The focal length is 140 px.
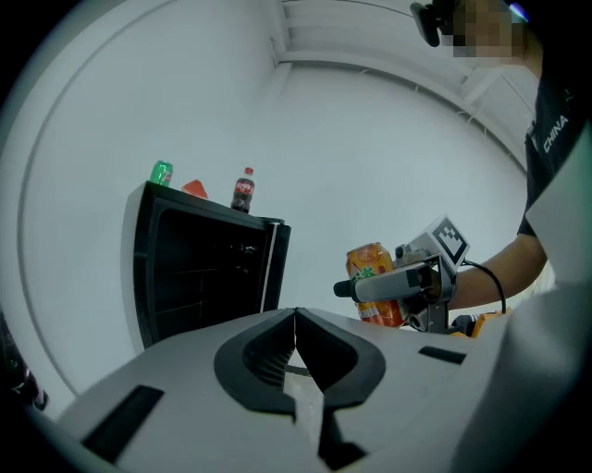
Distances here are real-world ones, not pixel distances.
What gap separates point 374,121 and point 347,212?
2.543ft

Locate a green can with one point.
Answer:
[162,173]

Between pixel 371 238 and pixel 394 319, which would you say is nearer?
pixel 394 319

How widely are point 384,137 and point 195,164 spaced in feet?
3.856

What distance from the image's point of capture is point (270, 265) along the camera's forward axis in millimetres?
475

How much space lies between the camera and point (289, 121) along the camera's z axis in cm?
90.1

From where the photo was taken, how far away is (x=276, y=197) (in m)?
0.865

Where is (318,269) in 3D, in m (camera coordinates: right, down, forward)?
(0.123, 0.193, 0.789)

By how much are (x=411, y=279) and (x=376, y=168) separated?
893mm

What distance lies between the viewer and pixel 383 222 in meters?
0.737

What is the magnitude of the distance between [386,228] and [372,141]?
0.606 m

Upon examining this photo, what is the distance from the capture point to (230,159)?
2.491 feet

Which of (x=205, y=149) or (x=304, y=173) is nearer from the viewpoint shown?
(x=205, y=149)

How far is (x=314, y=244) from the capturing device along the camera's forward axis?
0.803m

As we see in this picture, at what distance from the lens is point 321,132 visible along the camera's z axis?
0.847 metres

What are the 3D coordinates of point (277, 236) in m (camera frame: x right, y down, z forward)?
(-0.071, 0.003, 0.480)

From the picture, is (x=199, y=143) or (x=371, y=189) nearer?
(x=199, y=143)

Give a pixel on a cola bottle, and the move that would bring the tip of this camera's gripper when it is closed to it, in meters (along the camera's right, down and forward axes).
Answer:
(242,191), offset (-0.183, -0.196, 0.309)

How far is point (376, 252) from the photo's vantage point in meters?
0.163
